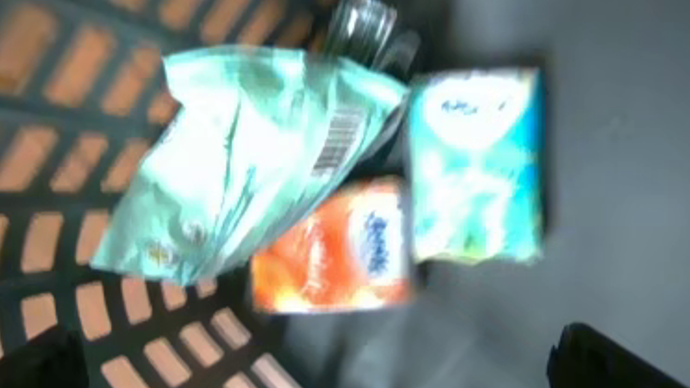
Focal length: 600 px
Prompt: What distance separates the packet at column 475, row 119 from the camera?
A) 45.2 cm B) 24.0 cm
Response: B

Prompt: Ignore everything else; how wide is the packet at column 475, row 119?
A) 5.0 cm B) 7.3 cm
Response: A

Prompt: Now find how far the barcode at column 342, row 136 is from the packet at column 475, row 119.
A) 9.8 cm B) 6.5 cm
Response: B

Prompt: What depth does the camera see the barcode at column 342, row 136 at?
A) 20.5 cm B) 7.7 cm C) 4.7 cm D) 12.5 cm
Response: A

